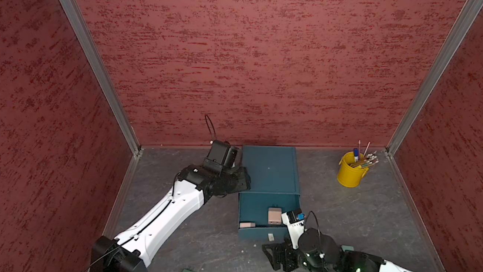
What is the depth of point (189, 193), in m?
0.542
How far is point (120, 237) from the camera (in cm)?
45.8
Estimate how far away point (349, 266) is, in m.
0.554
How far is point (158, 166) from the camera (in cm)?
115.7
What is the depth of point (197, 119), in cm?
115.2
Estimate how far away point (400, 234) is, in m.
0.970
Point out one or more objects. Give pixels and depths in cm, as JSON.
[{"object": "yellow pen cup", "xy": [349, 176], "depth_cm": 105.9}, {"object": "pens in cup", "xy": [365, 159], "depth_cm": 97.3}]
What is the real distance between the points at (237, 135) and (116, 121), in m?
0.510
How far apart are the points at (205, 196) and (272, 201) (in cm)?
33.4
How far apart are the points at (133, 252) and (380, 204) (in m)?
0.927
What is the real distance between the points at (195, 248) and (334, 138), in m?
0.775
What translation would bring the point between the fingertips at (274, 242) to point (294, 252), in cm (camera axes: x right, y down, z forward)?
4.1, -0.2, -9.8
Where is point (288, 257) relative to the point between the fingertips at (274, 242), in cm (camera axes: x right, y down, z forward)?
2.6, 1.0, -10.3
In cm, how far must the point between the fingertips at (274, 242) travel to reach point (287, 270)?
11.3
